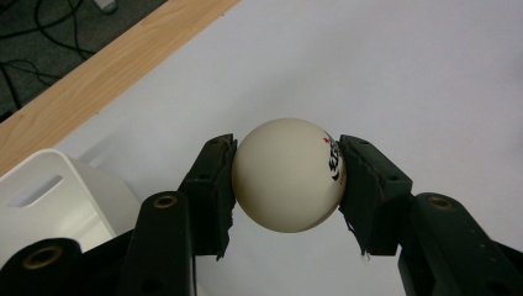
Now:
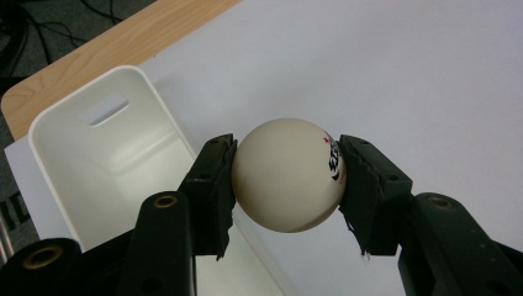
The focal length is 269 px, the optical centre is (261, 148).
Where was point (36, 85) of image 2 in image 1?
out of view
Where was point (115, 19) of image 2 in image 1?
[81, 50]
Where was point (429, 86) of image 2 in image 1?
[370, 119]
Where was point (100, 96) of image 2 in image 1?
[25, 180]
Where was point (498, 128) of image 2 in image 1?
[438, 156]
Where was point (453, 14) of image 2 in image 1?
[387, 42]
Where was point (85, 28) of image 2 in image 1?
[52, 63]
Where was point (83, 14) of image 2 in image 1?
[48, 48]
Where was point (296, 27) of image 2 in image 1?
[236, 70]
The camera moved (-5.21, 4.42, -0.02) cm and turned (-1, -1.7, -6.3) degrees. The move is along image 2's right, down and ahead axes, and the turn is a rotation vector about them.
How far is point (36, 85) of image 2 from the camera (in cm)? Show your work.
In image 1: out of view, so can't triangulate
Depth by eye ≈ 35.0 cm
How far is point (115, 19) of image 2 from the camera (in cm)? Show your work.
In image 1: (81, 50)
Lens distortion: small
Corrected for the turn = (81, 50) rotated by (1, 1.7, 6.3) degrees = (103, 28)
Parallax in x = 103 - 115 = -12 px
Pixels from centre = 103 - 261 = -158 px
Depth = (focal length · move right - pixels from centre · move ahead) / parallax = (269 · (-5.21) - (-158) · (-0.02)) / (-12) = (-1401.49 - 3.16) / (-12) = -1404.65 / (-12) = 117.1 cm
